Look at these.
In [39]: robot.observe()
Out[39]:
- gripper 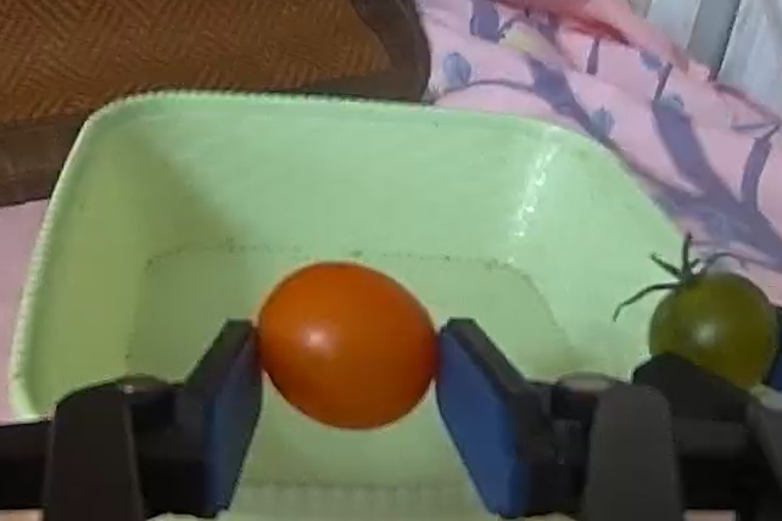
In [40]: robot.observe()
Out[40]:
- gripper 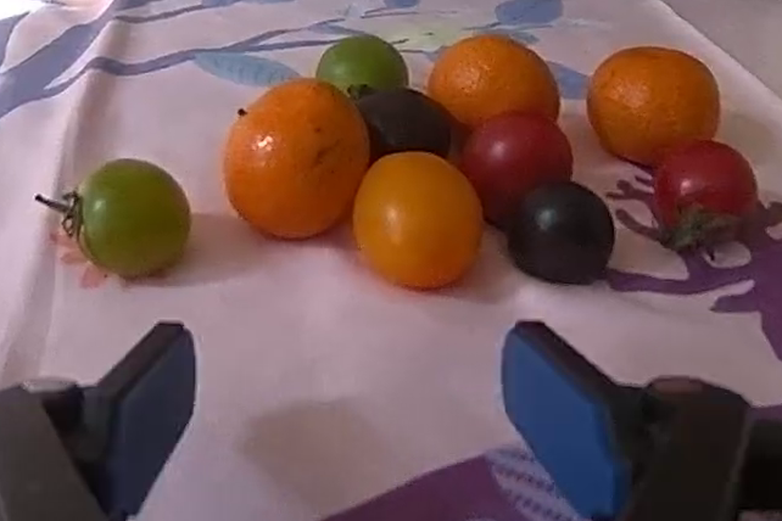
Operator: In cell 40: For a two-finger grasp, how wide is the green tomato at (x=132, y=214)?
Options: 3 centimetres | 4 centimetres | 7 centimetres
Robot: 3 centimetres
